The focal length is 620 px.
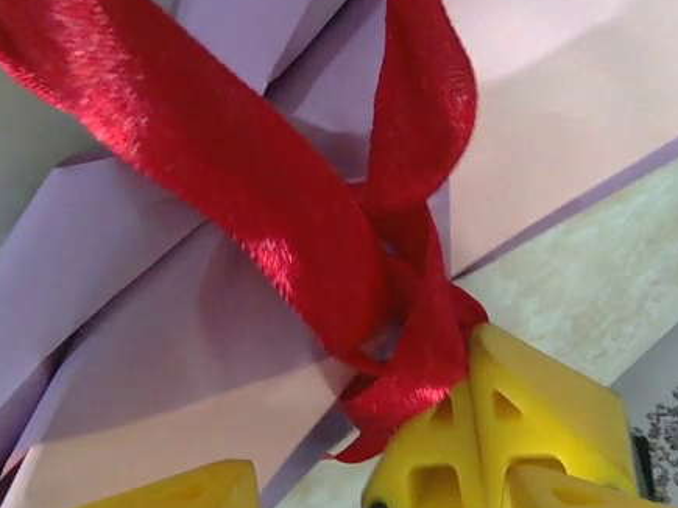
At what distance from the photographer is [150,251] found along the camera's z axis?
111mm

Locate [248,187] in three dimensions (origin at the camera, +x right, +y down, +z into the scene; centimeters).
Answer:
(-1.1, -0.8, 7.4)

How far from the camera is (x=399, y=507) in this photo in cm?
11.3

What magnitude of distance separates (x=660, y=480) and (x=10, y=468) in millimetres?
606

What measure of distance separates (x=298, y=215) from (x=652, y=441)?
617mm

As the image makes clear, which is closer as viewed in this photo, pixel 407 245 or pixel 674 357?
pixel 407 245

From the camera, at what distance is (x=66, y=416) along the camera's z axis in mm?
108

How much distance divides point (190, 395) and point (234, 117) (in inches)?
2.41

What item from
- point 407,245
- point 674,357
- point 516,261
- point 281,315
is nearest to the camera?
point 407,245

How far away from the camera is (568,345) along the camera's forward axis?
0.423 meters

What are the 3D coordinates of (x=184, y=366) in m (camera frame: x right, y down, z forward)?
(-0.028, 0.021, 0.113)

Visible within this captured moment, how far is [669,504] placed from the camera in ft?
1.806

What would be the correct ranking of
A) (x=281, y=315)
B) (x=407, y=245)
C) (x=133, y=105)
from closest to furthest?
(x=133, y=105) < (x=407, y=245) < (x=281, y=315)

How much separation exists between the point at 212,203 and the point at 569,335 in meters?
0.385

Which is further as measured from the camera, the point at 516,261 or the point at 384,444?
the point at 516,261

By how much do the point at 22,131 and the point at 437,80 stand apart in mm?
99

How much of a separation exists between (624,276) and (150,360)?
1.186 feet

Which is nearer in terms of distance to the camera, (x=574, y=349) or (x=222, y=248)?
(x=222, y=248)

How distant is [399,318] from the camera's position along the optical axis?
0.100 meters

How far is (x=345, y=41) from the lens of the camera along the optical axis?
0.105m

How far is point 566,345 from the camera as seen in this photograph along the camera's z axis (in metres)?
0.420

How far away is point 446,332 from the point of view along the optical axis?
104 mm

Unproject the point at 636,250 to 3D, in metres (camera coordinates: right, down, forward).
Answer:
(0.187, -0.003, 0.375)
